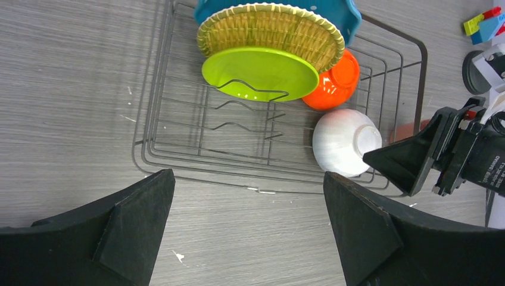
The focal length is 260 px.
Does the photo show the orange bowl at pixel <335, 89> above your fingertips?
yes
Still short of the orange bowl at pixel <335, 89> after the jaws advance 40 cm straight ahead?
no
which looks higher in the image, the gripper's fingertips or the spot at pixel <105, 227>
the gripper's fingertips
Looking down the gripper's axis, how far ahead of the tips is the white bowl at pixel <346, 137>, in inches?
7.1
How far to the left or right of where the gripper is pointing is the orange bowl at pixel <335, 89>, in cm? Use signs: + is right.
13.0
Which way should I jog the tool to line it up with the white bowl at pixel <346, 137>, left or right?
right
